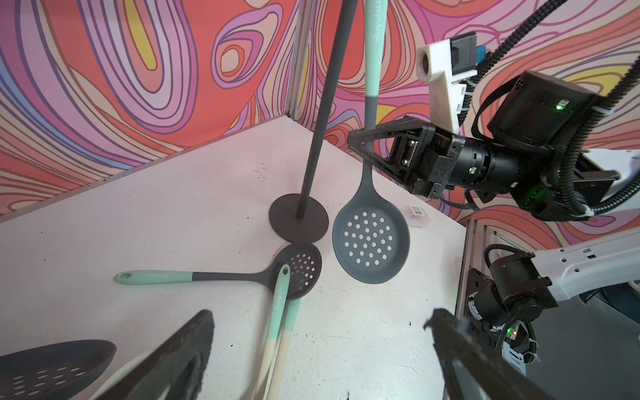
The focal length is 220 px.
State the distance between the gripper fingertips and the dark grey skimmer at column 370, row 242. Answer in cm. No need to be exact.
21 cm

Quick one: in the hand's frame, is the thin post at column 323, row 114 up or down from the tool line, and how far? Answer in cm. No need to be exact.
4 cm up

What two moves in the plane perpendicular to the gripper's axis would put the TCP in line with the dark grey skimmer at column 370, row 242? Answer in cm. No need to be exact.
6 cm to the right, 9 cm down

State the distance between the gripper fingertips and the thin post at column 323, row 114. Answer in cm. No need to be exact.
31 cm

